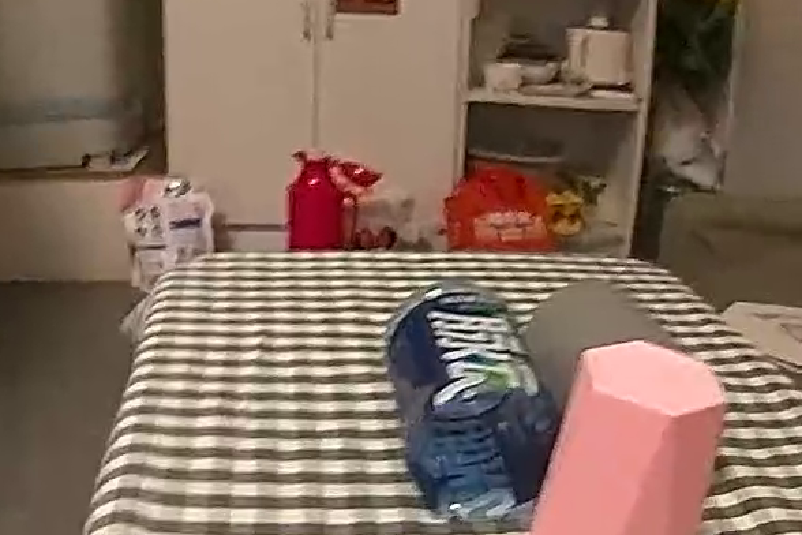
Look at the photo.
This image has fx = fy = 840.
how wide would u say the blue printed can located at <476, 414> is 0.060 m
camera to the blue printed can located at <476, 414> distance pls 0.319 m
